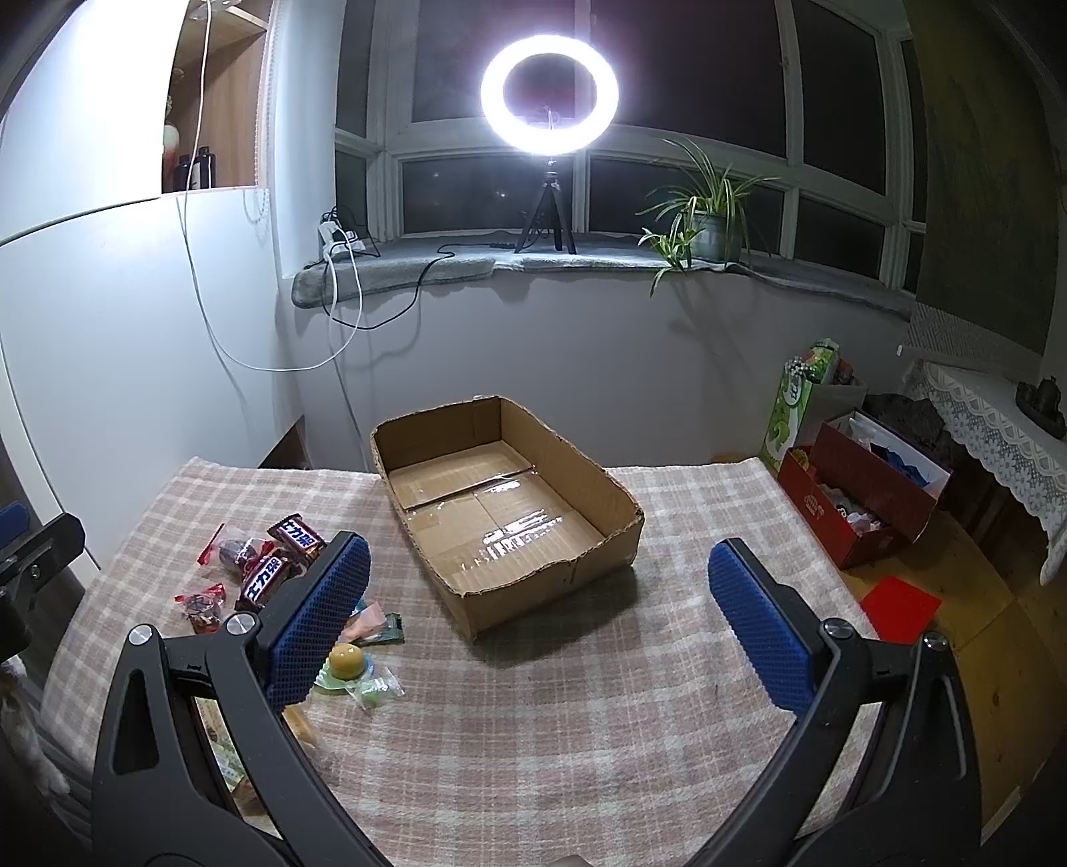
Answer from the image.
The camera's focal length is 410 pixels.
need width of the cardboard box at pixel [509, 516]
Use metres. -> 0.182 meters
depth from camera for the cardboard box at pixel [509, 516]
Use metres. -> 0.390 meters
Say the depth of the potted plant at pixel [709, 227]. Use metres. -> 0.658 meters
